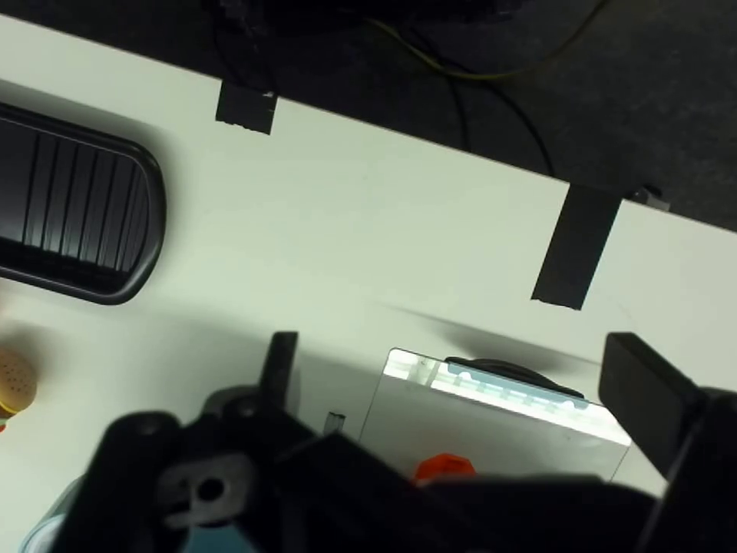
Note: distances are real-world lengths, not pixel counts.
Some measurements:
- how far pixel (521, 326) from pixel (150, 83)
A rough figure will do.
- I get 42 centimeters.
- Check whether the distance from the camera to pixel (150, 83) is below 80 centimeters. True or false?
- True.
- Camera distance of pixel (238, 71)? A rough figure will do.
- The camera is 122 centimeters from pixel (238, 71).
